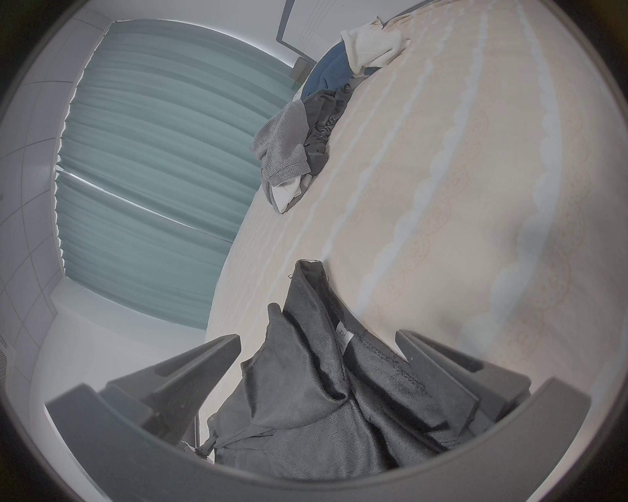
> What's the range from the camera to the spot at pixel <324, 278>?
Roughly 16.7 centimeters.
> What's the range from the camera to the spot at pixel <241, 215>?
Roughly 154.5 centimeters.
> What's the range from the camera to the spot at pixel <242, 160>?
Roughly 129.8 centimeters.
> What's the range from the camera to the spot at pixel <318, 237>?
Roughly 21.1 centimeters.
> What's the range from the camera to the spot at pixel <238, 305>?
Roughly 44.3 centimeters.
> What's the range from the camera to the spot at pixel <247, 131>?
Roughly 118.3 centimeters.
